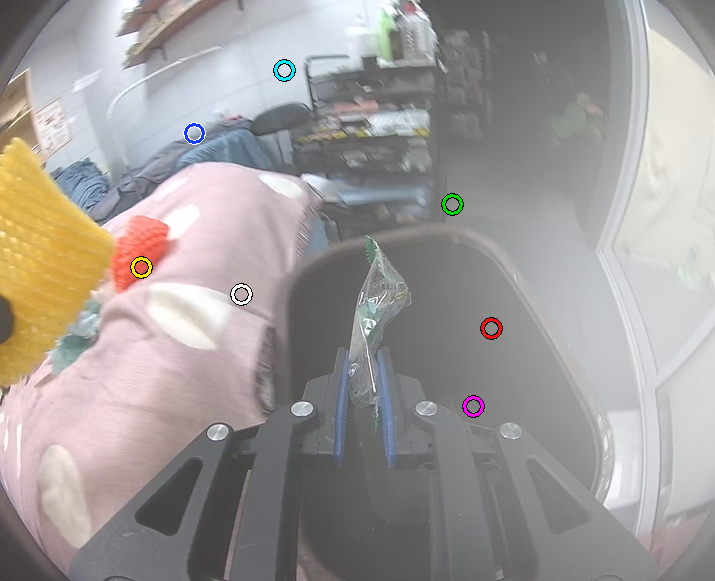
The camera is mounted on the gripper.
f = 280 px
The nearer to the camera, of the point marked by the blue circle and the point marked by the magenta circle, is the point marked by the magenta circle.
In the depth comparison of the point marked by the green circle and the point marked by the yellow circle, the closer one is the point marked by the yellow circle.
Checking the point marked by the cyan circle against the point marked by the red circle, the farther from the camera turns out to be the point marked by the cyan circle.
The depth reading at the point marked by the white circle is 0.213 m.
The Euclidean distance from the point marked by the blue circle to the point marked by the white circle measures 1.173 m.
